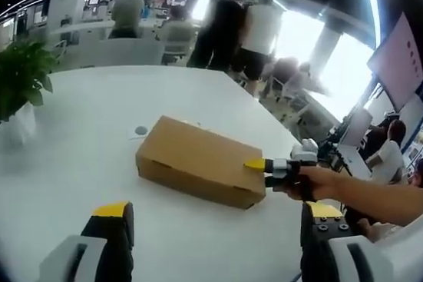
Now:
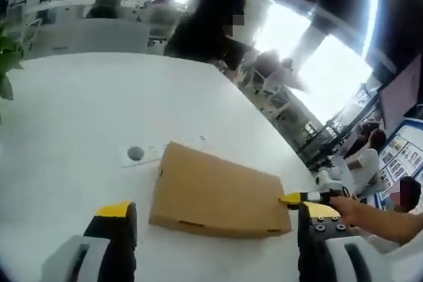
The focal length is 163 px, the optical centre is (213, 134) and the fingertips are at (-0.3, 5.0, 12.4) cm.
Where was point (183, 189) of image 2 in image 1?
[163, 143]
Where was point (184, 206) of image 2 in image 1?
[161, 153]
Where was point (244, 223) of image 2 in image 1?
[210, 175]
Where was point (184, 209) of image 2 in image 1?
[161, 155]
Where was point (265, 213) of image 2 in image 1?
[233, 173]
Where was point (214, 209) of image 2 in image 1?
[185, 159]
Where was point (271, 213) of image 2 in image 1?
[241, 174]
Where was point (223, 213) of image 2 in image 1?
[192, 163]
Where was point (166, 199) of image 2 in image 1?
[148, 147]
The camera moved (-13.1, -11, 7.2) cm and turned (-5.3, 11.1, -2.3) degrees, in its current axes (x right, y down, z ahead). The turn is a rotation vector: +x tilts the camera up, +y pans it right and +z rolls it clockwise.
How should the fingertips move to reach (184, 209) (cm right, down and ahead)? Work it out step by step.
Same point in image 1: (161, 155)
Lens distortion: too large to triangulate
Depth: about 23.6 cm
Right of the camera: about -4.6 cm
Down from the camera: about 11.8 cm
From the fingertips = (right, down, depth) - fingertips = (-4.6, 11.8, 23.6) - (-0.3, 5.0, 12.4) = (-4.3, 6.8, 11.2) cm
Between the fingers? no
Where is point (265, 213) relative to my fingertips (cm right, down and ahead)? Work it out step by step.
Same point in image 1: (233, 173)
Lens distortion: too large to triangulate
Depth: about 29.8 cm
Right of the camera: about 10.7 cm
Down from the camera: about 16.5 cm
From the fingertips = (right, down, depth) - fingertips = (10.7, 16.5, 29.8) - (-0.3, 5.0, 12.4) = (11.0, 11.5, 17.4) cm
Between the fingers? no
